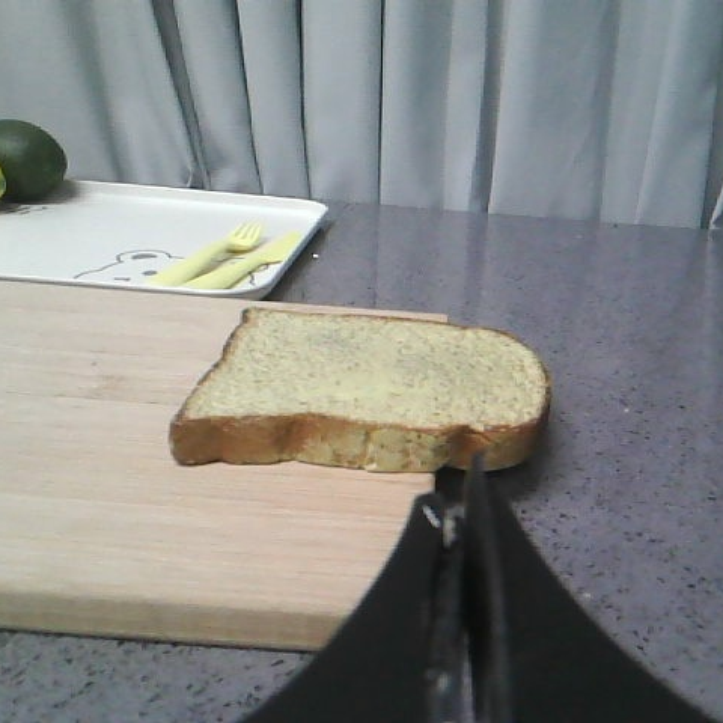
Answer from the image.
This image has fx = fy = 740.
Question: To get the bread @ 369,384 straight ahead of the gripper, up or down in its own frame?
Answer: down

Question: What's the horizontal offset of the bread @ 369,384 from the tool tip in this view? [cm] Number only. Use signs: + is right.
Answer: -3.6

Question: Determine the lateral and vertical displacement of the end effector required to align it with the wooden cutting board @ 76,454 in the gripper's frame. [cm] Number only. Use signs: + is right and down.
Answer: -13.9, 6.2

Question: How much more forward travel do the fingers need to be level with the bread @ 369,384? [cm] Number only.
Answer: 17.8

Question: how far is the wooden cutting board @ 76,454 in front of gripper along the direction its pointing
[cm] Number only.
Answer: 14.1

